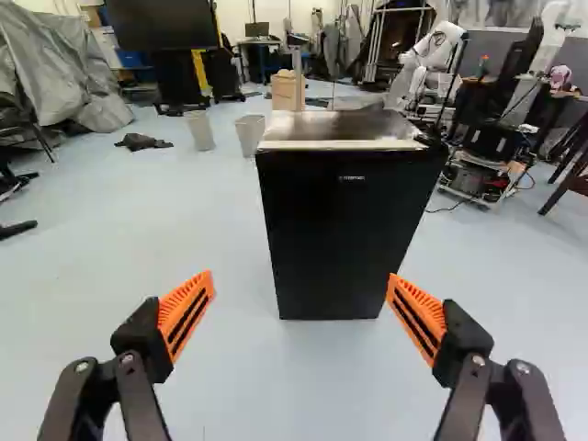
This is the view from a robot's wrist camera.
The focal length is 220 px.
Operator: Depth reading at pixel column 423, row 394, in feet?
Robot: roughly 2.6 ft
Operator: Which is farther away in this picture, pixel column 533, row 233 or pixel column 168, row 62?
Robot: pixel column 168, row 62
Operator: How far does pixel column 168, row 62 sit from pixel column 423, row 394, in feet?
Robot: roughly 16.5 ft
Operator: Quick one: depth of pixel column 54, row 169, in feet?
Robot: roughly 7.5 ft
Operator: Taking pixel column 83, row 187 as the closer one, how much farther is pixel column 184, row 128, in feet?
Robot: roughly 4.4 ft
Operator: From where this photo was taken, how far away is pixel column 424, row 64, in feet?
Robot: roughly 6.9 ft
